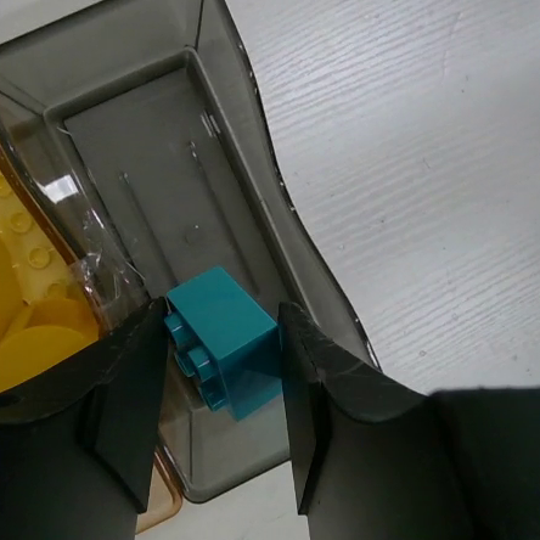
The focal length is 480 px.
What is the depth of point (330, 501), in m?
0.06
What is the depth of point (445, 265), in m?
0.23
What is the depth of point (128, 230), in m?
0.21
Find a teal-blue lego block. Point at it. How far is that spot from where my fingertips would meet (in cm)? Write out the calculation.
Where the fingertips would meet: at (221, 311), depth ~ 14.9 cm
Teal-blue lego block: at (225, 337), depth ~ 12.8 cm
Ahead = object depth - fingertip depth = 12.8 - 14.9 = -2.1 cm
Right of the fingertips ~ 0.2 cm
Down from the fingertips ~ 0.5 cm
Total distance = sqrt(ahead**2 + right**2 + down**2) = sqrt((-2.1)**2 + 0.2**2 + 0.5**2) = 2.2 cm
